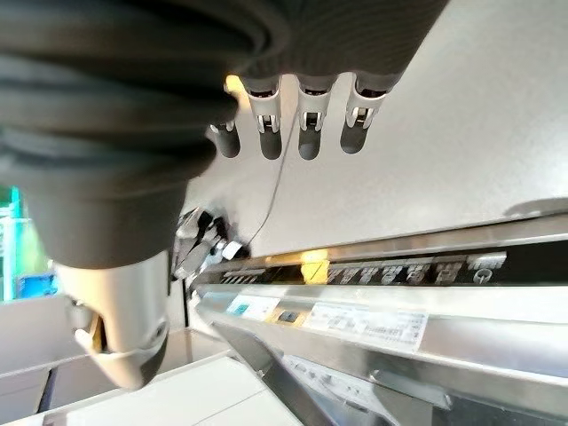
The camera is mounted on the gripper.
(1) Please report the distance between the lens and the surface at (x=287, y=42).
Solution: ~68 millimeters
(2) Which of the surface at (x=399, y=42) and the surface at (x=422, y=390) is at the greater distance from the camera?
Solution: The surface at (x=422, y=390)
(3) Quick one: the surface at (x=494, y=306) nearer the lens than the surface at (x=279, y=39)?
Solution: No
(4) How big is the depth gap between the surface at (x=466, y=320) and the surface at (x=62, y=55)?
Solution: ~102 millimeters
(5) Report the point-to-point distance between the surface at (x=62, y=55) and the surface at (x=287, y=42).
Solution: ~48 millimeters
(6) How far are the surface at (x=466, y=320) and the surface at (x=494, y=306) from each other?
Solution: ~17 millimeters
